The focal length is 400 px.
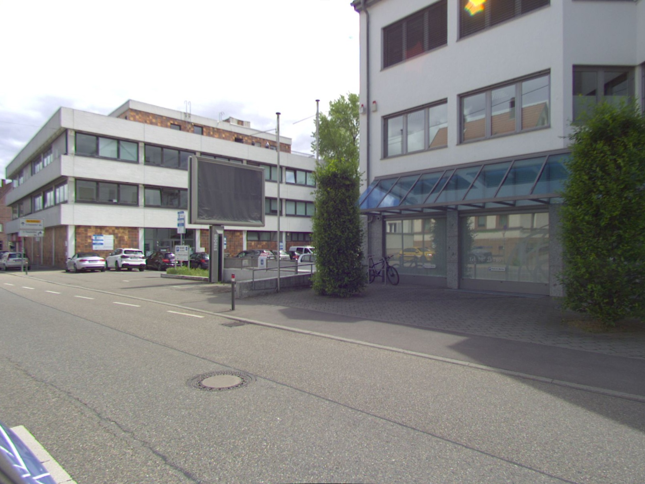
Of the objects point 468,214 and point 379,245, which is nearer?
point 468,214

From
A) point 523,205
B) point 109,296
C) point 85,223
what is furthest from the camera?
point 85,223

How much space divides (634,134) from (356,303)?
22.1ft

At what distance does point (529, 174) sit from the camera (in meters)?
11.1

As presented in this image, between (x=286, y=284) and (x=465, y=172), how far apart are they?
671cm

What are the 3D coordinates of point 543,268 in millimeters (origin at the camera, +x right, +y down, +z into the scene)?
(6082, 709, 10988)

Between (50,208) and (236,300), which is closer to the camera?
(236,300)

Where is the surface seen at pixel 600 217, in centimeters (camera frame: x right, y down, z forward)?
(470, -41, 672)

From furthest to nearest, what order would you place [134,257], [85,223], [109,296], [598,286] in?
[85,223]
[134,257]
[109,296]
[598,286]

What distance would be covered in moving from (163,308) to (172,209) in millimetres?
28432

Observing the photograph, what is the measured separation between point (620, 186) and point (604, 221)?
1.98ft

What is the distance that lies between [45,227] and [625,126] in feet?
112

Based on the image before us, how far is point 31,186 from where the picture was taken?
40286 mm

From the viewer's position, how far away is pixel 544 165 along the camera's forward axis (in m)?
10.8

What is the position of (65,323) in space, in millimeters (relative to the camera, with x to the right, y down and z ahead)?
(-5520, 1698, 8713)

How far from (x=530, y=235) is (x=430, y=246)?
328cm

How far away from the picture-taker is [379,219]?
14704 mm

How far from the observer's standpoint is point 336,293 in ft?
36.9

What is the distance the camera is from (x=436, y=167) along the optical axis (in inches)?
517

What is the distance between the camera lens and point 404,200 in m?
14.0

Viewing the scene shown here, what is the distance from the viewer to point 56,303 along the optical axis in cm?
1215

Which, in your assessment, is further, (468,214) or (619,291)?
(468,214)

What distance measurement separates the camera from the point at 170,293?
14241mm
